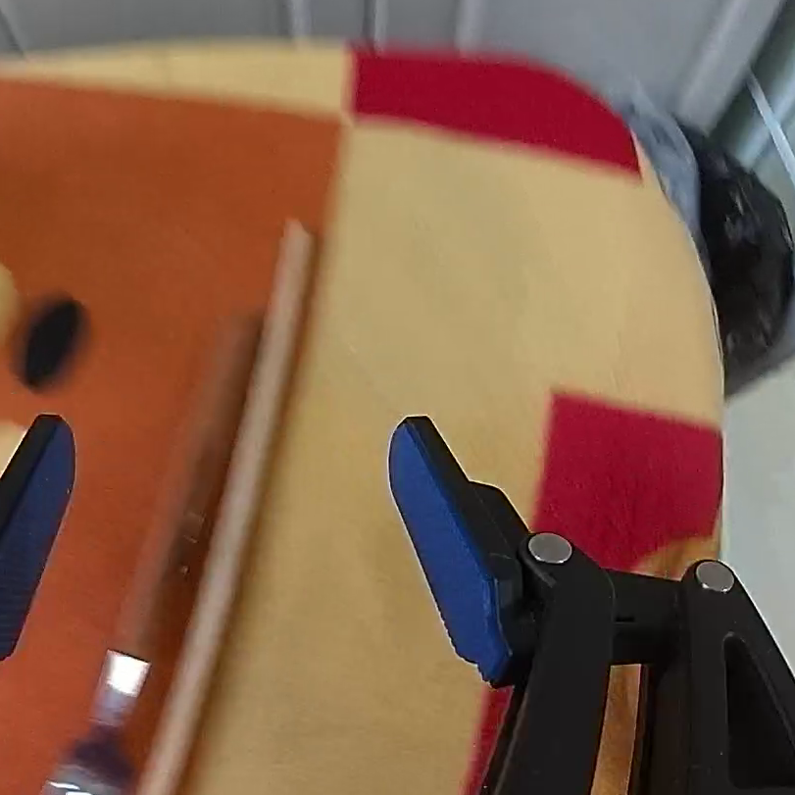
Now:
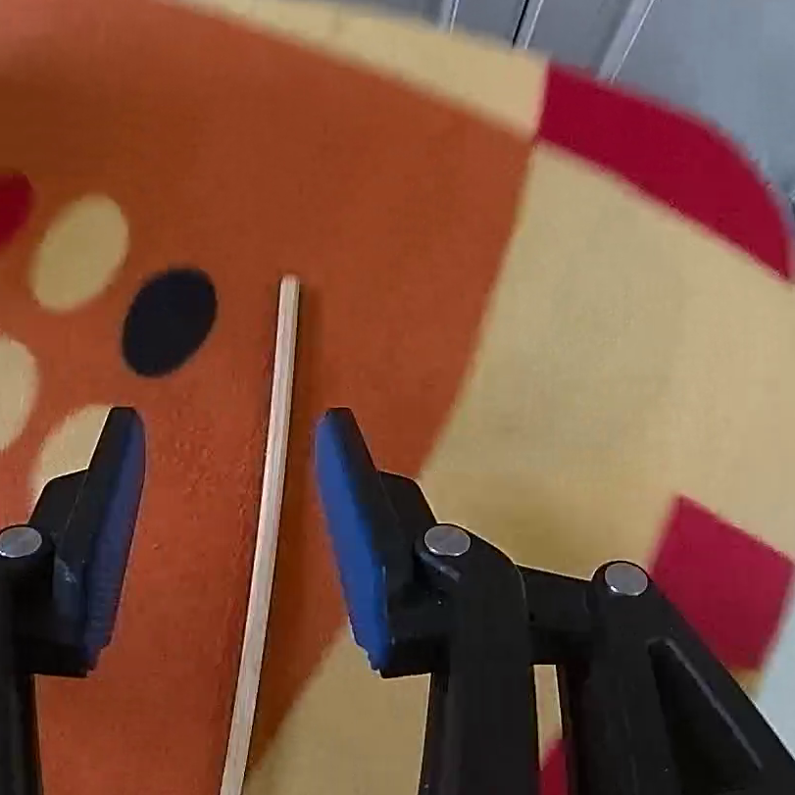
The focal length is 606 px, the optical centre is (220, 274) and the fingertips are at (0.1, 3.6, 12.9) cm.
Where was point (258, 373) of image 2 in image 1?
[134, 371]
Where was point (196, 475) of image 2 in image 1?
[94, 468]
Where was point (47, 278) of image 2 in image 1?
out of view
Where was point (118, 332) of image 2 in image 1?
[14, 363]
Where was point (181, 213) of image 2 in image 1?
[51, 252]
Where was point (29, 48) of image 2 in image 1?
out of view
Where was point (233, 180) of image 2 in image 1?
[90, 216]
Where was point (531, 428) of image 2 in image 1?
[393, 364]
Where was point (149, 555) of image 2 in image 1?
[71, 546]
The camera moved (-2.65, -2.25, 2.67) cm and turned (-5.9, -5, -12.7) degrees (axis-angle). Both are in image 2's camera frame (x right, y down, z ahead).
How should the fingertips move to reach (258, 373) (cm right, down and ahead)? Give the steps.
Same point in image 1: (134, 371)
Lens distortion: small
Corrected for the turn = (134, 371) rotated by (5.9, 5, 12.7) degrees = (176, 293)
Shift in x = 176 - 258 = -82 px
Pixels from centre = 176 - 220 = -44 px
Depth = (focal length · move right - pixels from centre · move ahead) / shift = (606 · (-2.65) - (-44) · 2.67) / (-82) = (-1605.9 - (-117.48)) / (-82) = -1488.42 / (-82) = 18.2 cm
Right of the camera = (x - centre x) · depth / focal length = (258 - 220) · 18.2 / 606 = 1.1 cm
Down from the camera = (y - centre y) · depth / focal length = (373 - 274) · 18.2 / 606 = 3.0 cm
From the fingertips = (right, down, depth) - fingertips = (1.1, 3.0, 18.2) - (0.1, 3.6, 12.9) = (1.0, -0.6, 5.3) cm
Is that point where the fingertips would close? no
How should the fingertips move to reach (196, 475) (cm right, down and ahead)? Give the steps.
Same point in image 1: (94, 468)
Lens distortion: small
Corrected for the turn = (94, 468) rotated by (5.9, 5, 12.7) degrees = (119, 374)
Shift in y = 374 - 475 = -101 px
Pixels from centre = 374 - 274 = 100 px
Depth = (focal length · move down - pixels from centre · move ahead) / shift = (606 · (-2.25) - 100 · 2.67) / (-101) = (-1363.5 - 267) / (-101) = -1630.5 / (-101) = 16.1 cm
Right of the camera ≈ -0.7 cm
Down from the camera ≈ 5.6 cm
From the fingertips = (right, down, depth) - fingertips = (-0.7, 5.6, 16.1) - (0.1, 3.6, 12.9) = (-0.8, 2.0, 3.2) cm
Is that point where the fingertips would close? no
